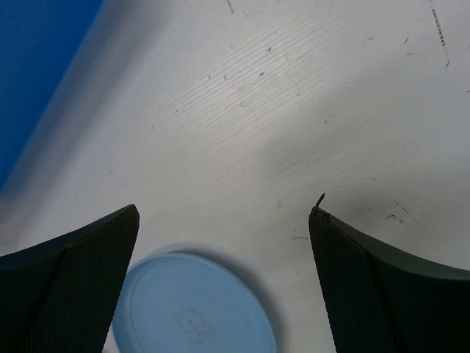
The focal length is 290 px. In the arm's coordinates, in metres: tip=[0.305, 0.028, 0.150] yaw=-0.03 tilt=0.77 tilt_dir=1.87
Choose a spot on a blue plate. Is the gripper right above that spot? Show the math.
Blue plate: pixel (181, 303)
Where the gripper would land: (271, 175)
Error right in the image ~ -0.100 m
Error up in the image ~ -0.156 m
Image right, in the arm's axes = (cos(yaw), sin(yaw)) = (cos(-0.03), sin(-0.03)) = (1.000, -0.030)
Image up, in the arm's axes = (-sin(yaw), cos(yaw)) = (0.030, 1.000)
Move = error right * image right + error up * image up = -0.100 * (1.000, -0.030) + (-0.156) * (0.030, 1.000) = (-0.105, -0.153) m
Target = tip + move = (0.305, 0.028) + (-0.105, -0.153) = (0.200, -0.125) m
Length of the move = sqrt((-0.105)**2 + (-0.153)**2) = 0.186 m
Lined up (within 0.02 m)? 0.186 >= 0.02, so no
